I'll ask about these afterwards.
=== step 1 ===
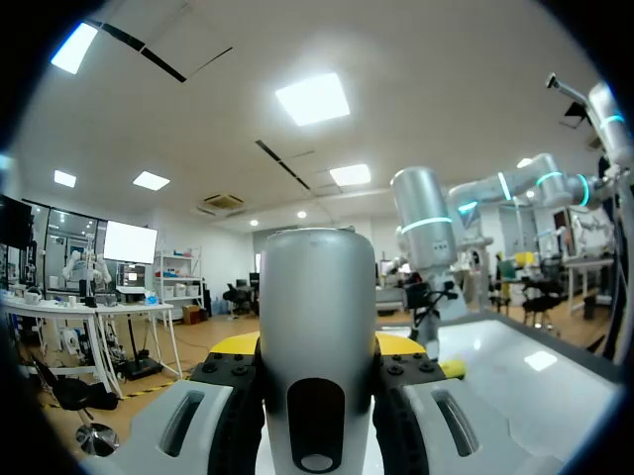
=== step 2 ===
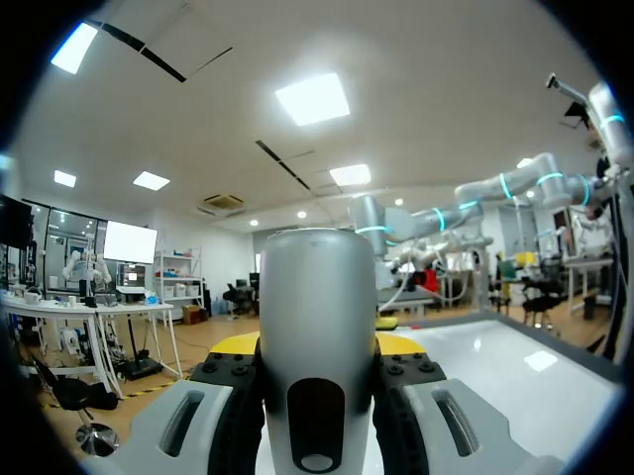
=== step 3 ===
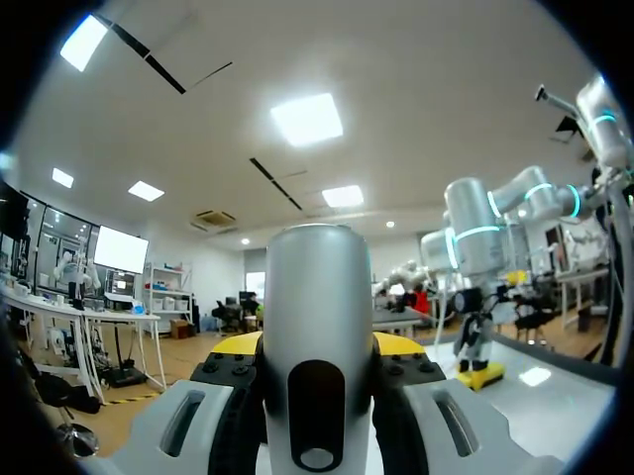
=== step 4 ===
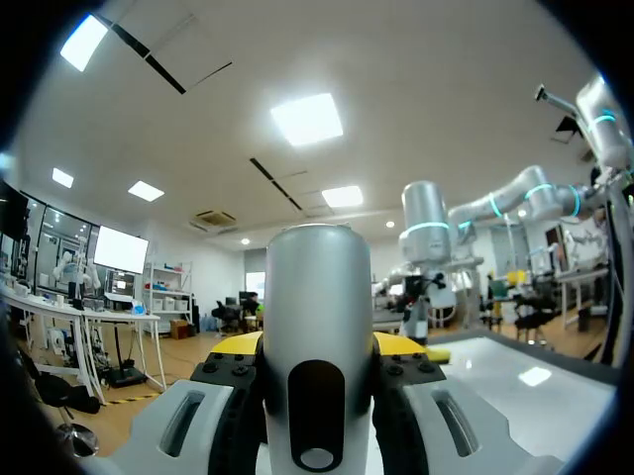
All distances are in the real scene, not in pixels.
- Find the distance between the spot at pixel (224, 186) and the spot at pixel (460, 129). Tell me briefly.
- Close to 3.385 meters.
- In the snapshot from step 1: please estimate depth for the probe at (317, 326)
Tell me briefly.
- Around 0.073 meters.
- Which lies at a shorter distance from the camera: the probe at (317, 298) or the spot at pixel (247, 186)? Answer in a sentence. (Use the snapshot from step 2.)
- The probe at (317, 298) is in front.
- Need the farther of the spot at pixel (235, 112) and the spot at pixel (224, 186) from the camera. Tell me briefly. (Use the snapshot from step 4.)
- Farther: the spot at pixel (224, 186)
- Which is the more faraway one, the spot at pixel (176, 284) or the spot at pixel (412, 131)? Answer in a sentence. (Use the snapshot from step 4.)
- The spot at pixel (176, 284) is the more distant one.
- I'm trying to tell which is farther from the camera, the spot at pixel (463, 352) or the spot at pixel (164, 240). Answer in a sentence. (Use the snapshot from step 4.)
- The spot at pixel (164, 240) is the farther one.
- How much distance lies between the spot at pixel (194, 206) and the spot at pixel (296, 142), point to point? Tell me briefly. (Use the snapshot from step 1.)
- 2.998 meters or so.
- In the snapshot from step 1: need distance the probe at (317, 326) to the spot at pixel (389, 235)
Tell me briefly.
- About 5.053 meters.
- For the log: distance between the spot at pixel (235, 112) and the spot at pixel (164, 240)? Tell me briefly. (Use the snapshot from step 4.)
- Best guess: 3.777 meters.
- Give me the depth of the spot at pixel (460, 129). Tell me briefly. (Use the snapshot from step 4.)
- Looks like 1.798 meters.
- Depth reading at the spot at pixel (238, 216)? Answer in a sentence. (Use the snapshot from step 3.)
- It's about 4.090 meters away.
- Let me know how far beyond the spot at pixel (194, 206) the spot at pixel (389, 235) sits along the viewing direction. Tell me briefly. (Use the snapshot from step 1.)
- Roughly 0.835 meters farther from the camera.
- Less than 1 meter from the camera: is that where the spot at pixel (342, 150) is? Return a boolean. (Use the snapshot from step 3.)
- false
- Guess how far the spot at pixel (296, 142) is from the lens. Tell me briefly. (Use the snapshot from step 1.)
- Maybe 2.452 meters.
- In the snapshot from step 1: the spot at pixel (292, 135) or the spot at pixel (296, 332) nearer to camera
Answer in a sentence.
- The closer one is the spot at pixel (296, 332).
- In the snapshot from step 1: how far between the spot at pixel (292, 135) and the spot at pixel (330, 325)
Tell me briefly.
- Roughly 2.639 meters in a straight line.
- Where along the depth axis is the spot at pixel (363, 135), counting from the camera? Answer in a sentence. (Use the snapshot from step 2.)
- It's roughly 2.356 meters from the lens.
